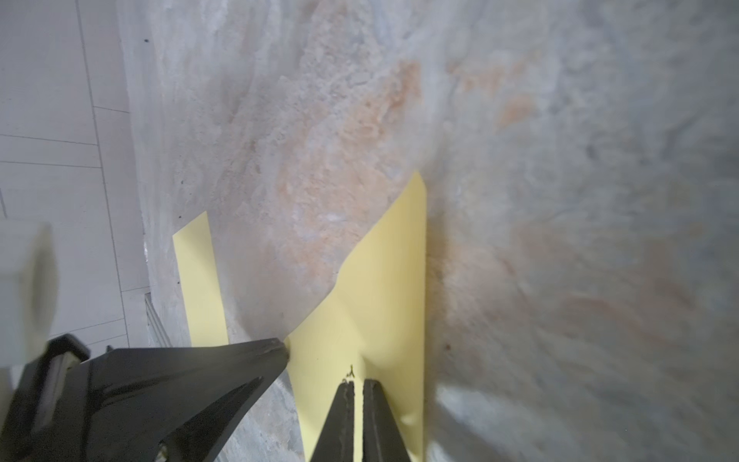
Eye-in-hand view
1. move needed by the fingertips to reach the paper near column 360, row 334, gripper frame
right by 0mm / up by 7mm / forward by 20mm
